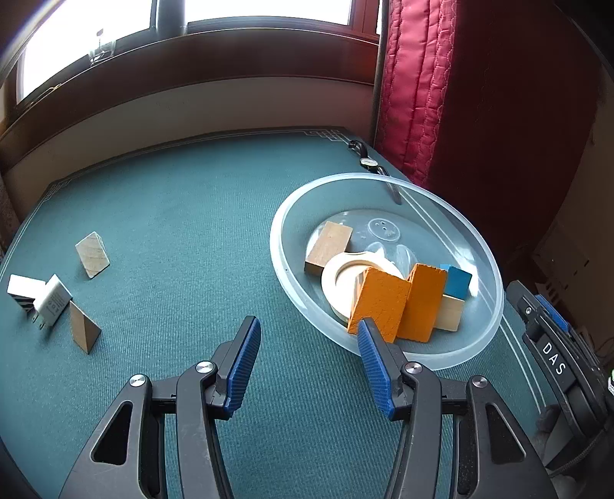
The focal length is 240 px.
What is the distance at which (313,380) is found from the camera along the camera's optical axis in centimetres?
14.4

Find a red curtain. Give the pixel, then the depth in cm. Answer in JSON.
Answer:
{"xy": [441, 96], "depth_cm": 24.3}

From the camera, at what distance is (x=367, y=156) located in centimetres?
37.3

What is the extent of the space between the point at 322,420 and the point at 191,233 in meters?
0.209

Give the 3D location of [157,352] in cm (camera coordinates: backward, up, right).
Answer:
(-14.1, -6.9, -11.1)

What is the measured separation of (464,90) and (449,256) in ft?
0.849

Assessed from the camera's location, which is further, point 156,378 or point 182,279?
point 182,279

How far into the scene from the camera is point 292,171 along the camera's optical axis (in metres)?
0.325

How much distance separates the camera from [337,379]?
146 millimetres

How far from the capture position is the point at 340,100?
0.449m

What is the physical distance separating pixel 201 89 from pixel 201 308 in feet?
1.414

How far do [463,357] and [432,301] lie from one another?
0.053 meters

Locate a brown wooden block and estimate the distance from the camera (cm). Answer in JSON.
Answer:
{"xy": [329, 247], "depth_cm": 20.7}

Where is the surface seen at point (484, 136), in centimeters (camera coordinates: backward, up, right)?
(-27.6, 21.1, 30.3)

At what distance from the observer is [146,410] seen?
51 mm

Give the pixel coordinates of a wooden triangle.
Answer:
[82, 326]

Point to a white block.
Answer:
(23, 289)

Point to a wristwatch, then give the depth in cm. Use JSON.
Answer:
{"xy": [370, 163], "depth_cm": 35.7}

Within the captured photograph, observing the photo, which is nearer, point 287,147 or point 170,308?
point 170,308

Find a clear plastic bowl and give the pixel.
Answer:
(476, 245)

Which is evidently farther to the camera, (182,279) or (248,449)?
(182,279)

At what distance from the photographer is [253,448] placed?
0.357 ft

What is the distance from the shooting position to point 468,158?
0.306m
